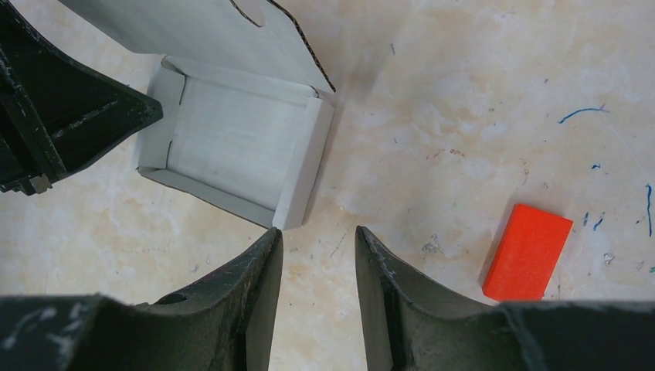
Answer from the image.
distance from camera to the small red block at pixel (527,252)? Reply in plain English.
By my estimate, the small red block at pixel (527,252) is 16.3 centimetres from the camera.
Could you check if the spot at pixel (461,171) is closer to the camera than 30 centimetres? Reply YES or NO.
YES
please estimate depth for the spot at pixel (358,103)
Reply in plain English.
The spot at pixel (358,103) lies at roughly 20.6 centimetres from the camera.
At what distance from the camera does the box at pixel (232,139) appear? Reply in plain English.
Measured from the camera, the box at pixel (232,139) is 23.7 centimetres away.
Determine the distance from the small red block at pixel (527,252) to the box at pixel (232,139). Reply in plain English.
The small red block at pixel (527,252) and the box at pixel (232,139) are 19.4 centimetres apart.
